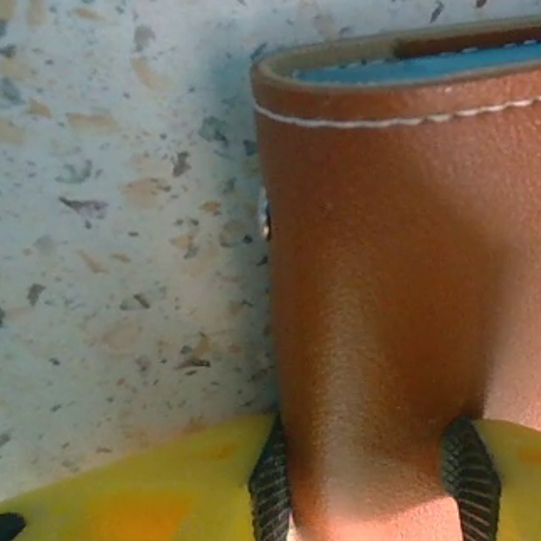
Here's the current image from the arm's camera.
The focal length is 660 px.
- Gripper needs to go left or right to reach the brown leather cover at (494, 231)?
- My answer: right.
